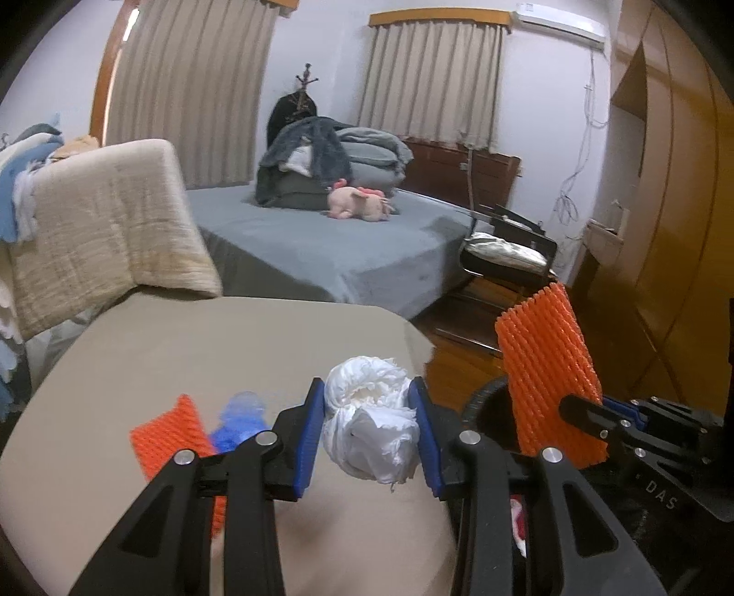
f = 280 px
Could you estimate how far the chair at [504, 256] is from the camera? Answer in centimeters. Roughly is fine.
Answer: 109
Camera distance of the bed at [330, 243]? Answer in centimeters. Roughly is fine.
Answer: 88
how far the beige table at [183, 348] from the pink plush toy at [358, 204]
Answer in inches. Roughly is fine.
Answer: 42
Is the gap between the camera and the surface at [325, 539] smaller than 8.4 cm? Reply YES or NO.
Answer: NO.
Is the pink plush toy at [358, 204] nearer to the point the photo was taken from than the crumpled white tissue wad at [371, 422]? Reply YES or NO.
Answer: NO.
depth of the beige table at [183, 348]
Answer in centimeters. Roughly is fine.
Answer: 34
